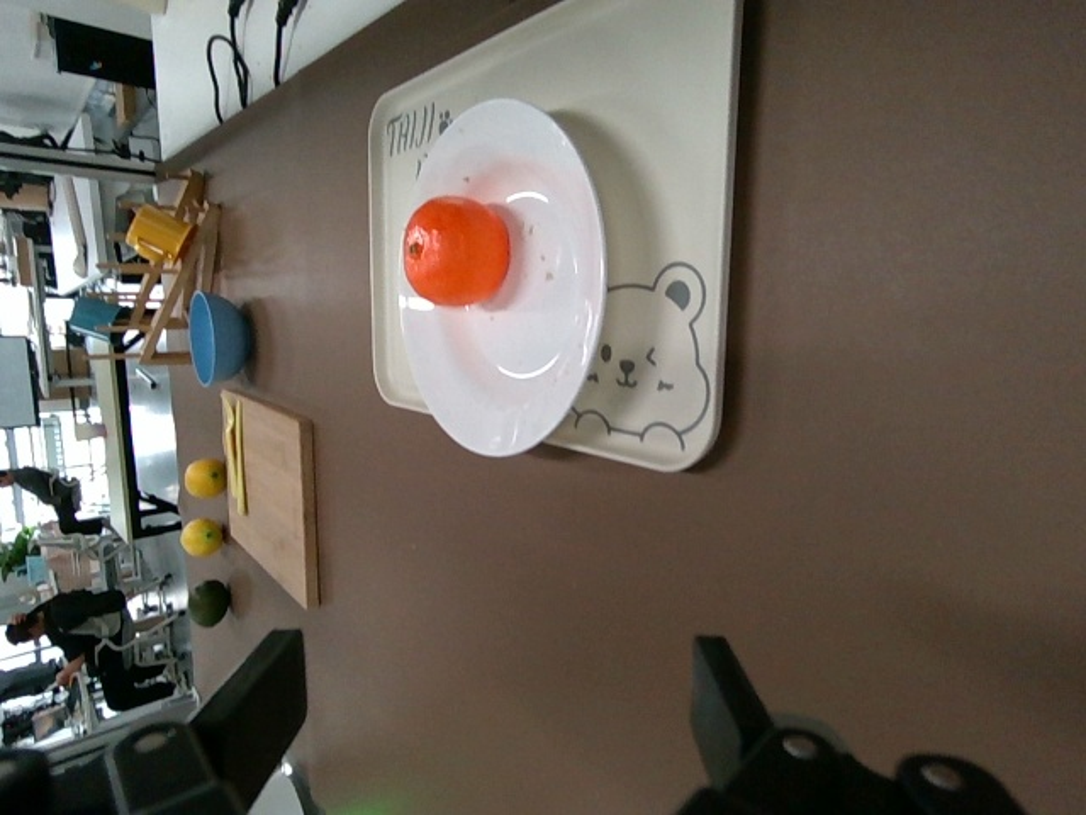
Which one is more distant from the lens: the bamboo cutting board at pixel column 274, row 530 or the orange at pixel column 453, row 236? The bamboo cutting board.
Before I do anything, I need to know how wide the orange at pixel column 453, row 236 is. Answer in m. Around 0.069 metres.
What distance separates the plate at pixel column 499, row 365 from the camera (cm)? Around 47.9 centimetres.
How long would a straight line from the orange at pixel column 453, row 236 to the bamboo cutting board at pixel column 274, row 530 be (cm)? Around 61.1 centimetres.
